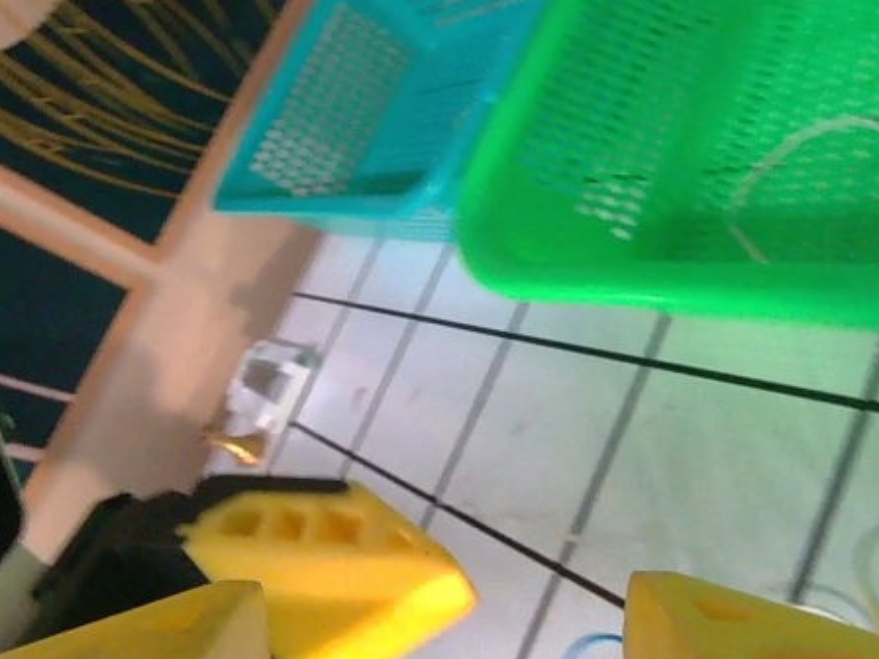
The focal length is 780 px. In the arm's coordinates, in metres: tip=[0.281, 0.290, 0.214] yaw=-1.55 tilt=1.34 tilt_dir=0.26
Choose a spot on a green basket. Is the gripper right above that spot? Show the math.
Green basket: at (724, 18)
Where the gripper would land: below the picture
Offset right in the picture: about 0.047 m
Offset up in the picture: about 0.337 m
Picture right, in the arm's axes = (cos(yaw), sin(yaw)) = (cos(-1.55), sin(-1.55)) = (0.021, -1.000)
Picture up, in the arm's axes = (-sin(yaw), cos(yaw)) = (1.000, 0.021)
Move = offset right * picture right + offset up * picture up = 0.047 * (0.021, -1.000) + 0.337 * (1.000, 0.021) = (0.338, -0.040) m
Goal = tip + move = (0.281, 0.290) + (0.338, -0.040) = (0.619, 0.250) m
Distance to move = sqrt(0.338^2 + (-0.040)^2) = 0.340 m
Lined up (within 0.02 m)? 0.340 >= 0.02, so no
